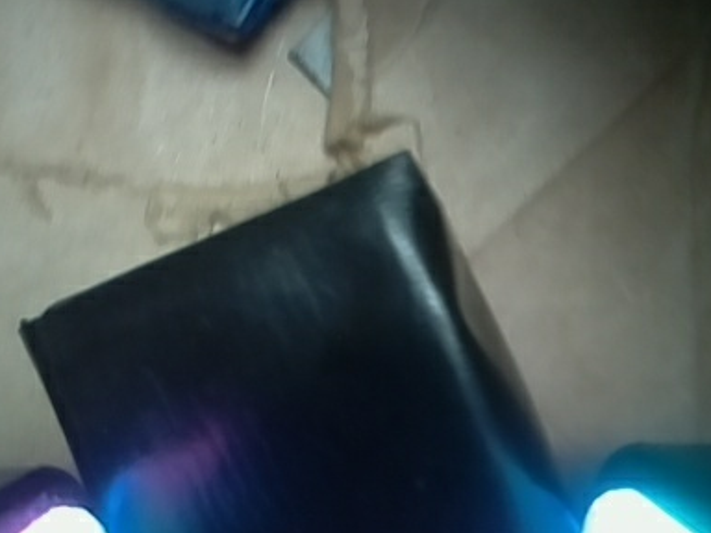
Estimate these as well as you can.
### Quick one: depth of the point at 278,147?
8.5 cm

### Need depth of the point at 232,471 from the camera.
6.9 cm

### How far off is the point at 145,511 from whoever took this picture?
7.0 cm

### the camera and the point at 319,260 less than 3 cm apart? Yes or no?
no

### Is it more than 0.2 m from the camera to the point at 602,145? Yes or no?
no

